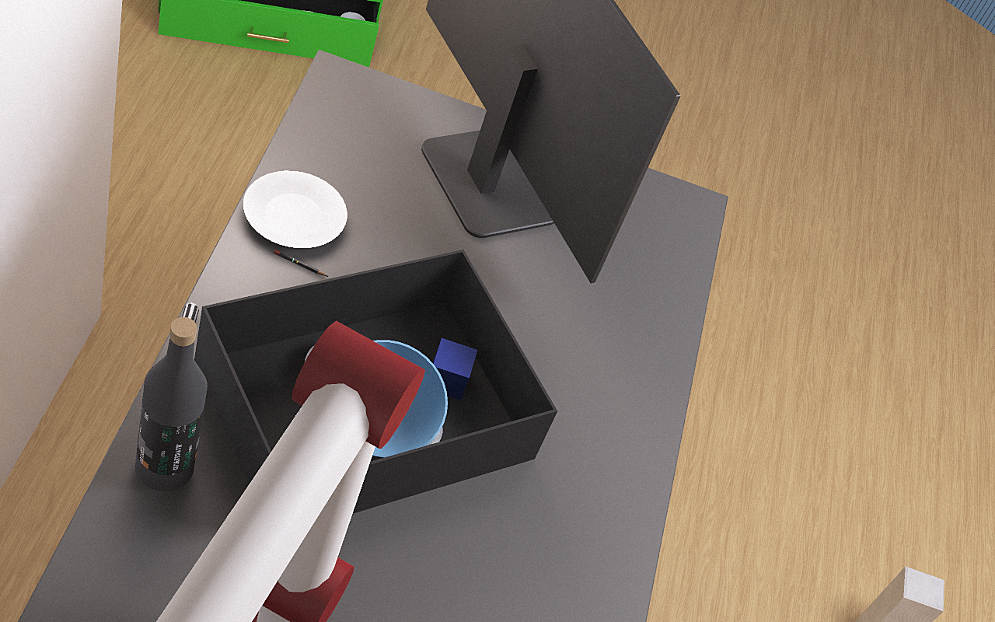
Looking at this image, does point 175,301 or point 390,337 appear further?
point 175,301

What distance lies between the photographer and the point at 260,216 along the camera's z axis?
225.4cm

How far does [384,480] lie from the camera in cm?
194.2

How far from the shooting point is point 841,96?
4398mm

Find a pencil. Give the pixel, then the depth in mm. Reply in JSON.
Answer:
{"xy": [298, 262], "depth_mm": 2219}

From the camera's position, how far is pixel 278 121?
375.1 centimetres

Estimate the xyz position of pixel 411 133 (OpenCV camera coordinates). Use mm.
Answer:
(-143, -296, 2464)

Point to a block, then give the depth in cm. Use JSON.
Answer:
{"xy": [455, 366], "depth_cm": 210.2}

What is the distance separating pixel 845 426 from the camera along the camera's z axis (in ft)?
11.725

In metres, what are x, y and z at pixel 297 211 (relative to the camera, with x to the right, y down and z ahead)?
(-0.310, -0.155, 2.286)

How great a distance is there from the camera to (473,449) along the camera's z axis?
1.991 meters

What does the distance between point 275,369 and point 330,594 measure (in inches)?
20.17

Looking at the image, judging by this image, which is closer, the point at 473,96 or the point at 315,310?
the point at 315,310

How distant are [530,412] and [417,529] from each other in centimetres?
23.5

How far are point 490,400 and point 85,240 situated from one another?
3.695 ft

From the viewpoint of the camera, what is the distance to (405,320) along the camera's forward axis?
7.228ft

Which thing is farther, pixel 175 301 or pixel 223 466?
pixel 175 301

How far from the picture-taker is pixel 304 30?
3.845 m

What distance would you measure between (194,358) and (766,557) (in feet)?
5.419
